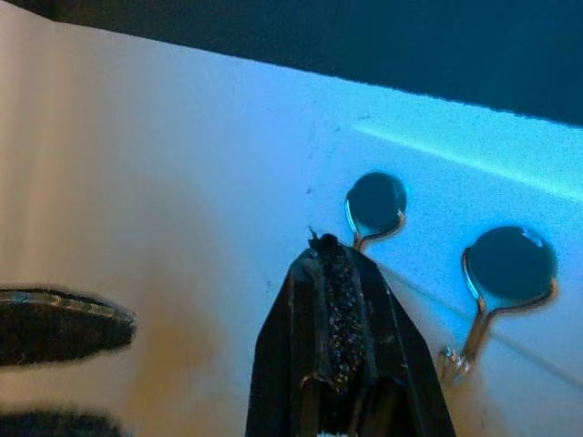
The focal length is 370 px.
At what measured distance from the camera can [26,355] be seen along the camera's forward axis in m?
0.11

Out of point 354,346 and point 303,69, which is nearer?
point 354,346

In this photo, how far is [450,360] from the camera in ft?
0.32

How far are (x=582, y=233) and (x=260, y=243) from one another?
99mm

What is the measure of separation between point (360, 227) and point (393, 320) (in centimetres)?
4.2

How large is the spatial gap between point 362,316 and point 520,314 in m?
0.04

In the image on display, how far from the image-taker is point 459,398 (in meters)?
0.09

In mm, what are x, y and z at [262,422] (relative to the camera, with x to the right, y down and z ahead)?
(-5, 35, 62)

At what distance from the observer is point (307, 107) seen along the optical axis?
13.6 cm

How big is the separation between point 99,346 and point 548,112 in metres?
0.14

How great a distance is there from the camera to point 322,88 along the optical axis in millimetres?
133

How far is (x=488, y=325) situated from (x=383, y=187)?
0.05m

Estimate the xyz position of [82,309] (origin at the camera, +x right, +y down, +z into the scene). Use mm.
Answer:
(-64, 29, 112)

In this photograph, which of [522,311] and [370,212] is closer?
[522,311]

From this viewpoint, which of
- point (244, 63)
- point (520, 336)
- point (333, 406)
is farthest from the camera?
point (244, 63)

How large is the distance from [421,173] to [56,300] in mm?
114

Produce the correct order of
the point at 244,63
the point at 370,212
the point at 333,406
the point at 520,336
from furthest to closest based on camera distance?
1. the point at 244,63
2. the point at 370,212
3. the point at 520,336
4. the point at 333,406

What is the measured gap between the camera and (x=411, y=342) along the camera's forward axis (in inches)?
2.96

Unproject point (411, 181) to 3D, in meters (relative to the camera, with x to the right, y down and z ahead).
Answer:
(0.035, -0.010, 0.109)

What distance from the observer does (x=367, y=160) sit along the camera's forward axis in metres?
0.12

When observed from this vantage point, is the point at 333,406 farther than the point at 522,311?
No

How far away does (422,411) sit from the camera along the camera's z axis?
0.210ft

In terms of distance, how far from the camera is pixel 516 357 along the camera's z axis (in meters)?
0.09
